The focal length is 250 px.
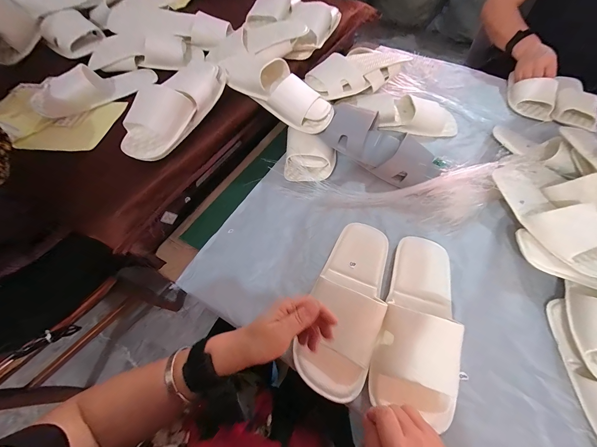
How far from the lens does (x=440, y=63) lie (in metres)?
0.797

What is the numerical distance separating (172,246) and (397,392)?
0.430 meters

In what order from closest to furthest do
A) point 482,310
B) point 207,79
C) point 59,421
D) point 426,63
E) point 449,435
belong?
point 59,421, point 449,435, point 482,310, point 207,79, point 426,63

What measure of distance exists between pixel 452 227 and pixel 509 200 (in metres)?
0.116

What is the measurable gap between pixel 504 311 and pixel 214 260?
493 mm

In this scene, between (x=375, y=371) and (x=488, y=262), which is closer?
(x=375, y=371)

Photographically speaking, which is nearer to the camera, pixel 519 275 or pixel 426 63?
pixel 519 275

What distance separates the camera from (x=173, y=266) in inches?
17.76

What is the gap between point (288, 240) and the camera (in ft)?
1.554

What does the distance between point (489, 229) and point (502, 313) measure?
0.160m

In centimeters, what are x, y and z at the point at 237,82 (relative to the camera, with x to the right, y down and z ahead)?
(-12.4, -28.5, 50.8)

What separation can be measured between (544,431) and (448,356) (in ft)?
0.541

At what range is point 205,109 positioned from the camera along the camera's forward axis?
481 mm

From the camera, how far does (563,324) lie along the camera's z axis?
1.288ft

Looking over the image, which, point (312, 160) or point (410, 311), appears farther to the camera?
point (312, 160)

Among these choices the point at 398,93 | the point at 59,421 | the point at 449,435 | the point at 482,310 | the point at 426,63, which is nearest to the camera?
the point at 59,421

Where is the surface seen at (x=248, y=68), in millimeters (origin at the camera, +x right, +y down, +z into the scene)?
(-101, -313, 509)

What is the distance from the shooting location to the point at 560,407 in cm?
34.4

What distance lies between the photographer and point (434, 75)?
76.2 centimetres

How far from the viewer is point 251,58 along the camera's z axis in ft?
1.732

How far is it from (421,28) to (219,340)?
2.709m

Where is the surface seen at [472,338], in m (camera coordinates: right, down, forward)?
(0.269, 0.178, 0.390)

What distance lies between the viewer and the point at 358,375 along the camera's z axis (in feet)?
1.152
